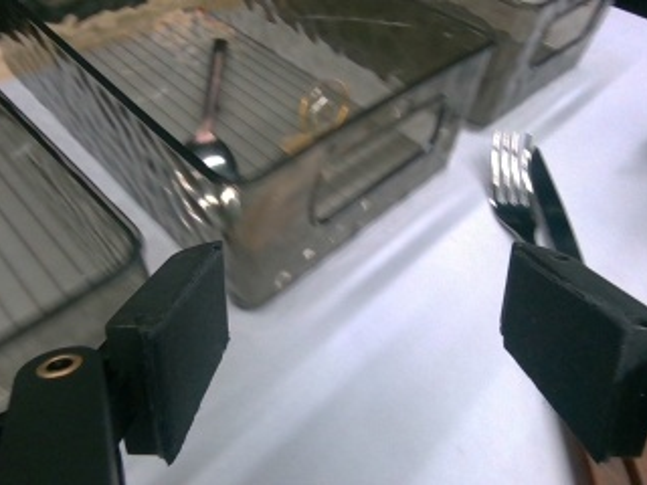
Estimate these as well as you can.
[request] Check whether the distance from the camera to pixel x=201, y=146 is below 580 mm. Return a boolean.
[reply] True
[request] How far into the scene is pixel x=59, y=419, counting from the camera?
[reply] Roughly 5 cm.
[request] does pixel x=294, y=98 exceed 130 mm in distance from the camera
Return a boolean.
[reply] True
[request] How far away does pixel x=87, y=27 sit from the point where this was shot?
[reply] It's roughly 31 cm from the lens.
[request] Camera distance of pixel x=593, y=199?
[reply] 25 cm from the camera.
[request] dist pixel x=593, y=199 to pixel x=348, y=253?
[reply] I'd say 15 cm.
